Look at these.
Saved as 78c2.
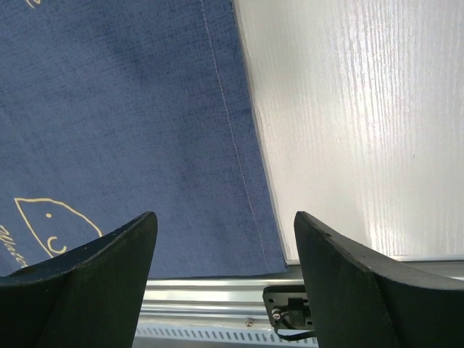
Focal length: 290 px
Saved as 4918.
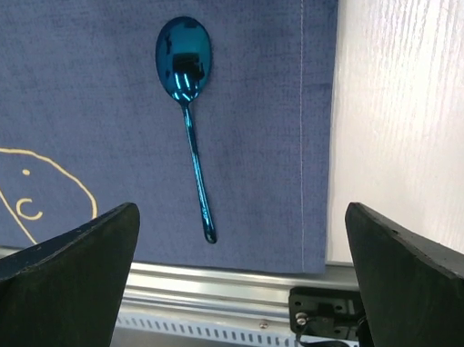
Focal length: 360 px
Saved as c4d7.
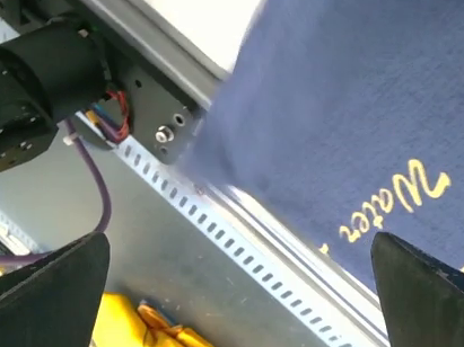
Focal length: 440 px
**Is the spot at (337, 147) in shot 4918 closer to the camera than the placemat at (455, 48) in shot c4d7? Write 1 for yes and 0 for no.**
0

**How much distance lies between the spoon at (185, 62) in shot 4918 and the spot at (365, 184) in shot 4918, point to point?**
16.3 cm

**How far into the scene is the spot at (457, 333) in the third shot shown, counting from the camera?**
8.7 cm

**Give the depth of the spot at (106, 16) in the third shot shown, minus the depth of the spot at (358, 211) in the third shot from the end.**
4.0 cm

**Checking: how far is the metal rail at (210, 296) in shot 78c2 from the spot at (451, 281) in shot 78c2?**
34.7 cm

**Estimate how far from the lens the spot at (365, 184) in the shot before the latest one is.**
27.4 cm

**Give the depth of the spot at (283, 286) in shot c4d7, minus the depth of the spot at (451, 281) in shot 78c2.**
31.0 cm

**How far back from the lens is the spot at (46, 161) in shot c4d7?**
50.3 cm

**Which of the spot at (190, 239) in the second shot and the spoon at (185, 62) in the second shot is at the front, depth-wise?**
the spoon at (185, 62) in the second shot

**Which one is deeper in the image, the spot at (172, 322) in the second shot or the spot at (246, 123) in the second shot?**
the spot at (172, 322) in the second shot

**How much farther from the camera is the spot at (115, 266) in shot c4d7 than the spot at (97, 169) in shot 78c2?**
26.1 cm

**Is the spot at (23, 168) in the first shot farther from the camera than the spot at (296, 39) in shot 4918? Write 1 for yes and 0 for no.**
1

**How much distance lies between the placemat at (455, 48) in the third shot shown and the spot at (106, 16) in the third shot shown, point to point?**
22.4 cm

